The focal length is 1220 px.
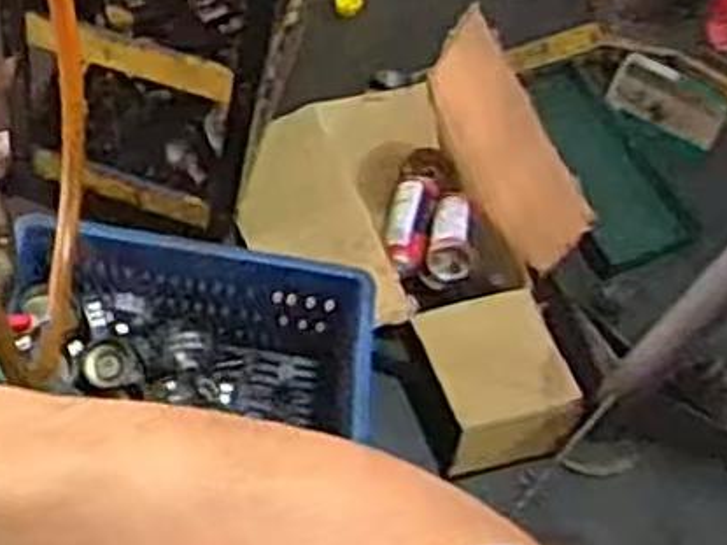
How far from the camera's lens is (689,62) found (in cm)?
237.8

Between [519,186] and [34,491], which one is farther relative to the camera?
[519,186]

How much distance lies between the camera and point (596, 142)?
228.9cm

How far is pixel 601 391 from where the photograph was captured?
1905 mm

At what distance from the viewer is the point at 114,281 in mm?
1716

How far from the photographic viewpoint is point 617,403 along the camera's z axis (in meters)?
1.90

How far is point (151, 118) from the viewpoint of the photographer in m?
1.89

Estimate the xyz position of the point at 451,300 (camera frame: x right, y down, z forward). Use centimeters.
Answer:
(12.6, 4.1, 186.1)

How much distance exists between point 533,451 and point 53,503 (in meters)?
1.55

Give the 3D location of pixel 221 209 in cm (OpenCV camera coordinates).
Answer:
(-21.5, -9.5, 184.1)

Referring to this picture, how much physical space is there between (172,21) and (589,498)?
0.91 meters

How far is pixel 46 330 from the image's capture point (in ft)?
3.21

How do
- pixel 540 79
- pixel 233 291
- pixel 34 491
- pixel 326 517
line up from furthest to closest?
pixel 540 79 > pixel 233 291 > pixel 326 517 > pixel 34 491

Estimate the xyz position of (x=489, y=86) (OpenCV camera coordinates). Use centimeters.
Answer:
(19.2, -28.9, 194.0)

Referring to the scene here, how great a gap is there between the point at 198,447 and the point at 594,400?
1560 millimetres

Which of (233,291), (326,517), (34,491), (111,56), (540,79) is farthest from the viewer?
(540,79)

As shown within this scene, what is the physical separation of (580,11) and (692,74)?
9.71 inches

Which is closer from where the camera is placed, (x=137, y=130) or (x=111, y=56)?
(x=111, y=56)

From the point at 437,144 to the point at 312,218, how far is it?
10.63 inches

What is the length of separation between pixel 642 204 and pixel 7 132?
3.744 feet

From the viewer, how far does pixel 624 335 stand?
1990 millimetres

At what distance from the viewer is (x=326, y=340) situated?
1.80 m

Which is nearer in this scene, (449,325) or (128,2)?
(128,2)
